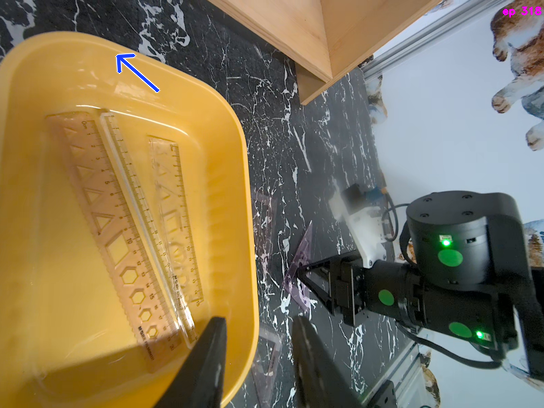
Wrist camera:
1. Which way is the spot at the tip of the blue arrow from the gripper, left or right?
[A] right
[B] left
B
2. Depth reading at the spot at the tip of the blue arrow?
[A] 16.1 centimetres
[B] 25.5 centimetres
A
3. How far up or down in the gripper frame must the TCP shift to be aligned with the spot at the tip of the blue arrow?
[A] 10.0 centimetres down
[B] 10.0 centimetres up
B
